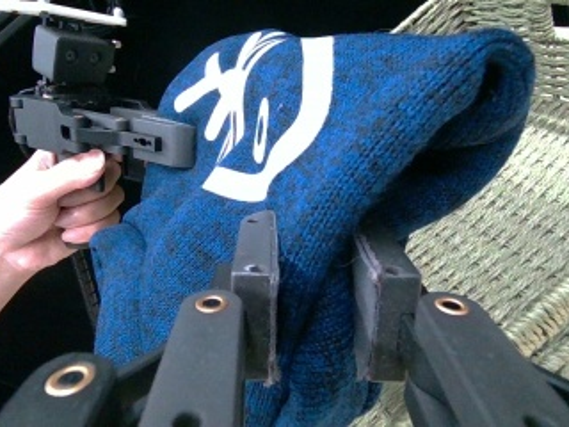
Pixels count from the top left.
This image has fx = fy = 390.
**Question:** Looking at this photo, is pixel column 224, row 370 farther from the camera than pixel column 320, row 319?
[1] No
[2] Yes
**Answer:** 1

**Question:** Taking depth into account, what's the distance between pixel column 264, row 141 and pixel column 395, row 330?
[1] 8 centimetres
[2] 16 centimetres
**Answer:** 1

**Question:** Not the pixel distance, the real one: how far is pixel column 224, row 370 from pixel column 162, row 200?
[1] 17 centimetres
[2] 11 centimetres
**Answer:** 1

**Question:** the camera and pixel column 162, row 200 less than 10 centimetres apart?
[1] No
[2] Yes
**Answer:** 1

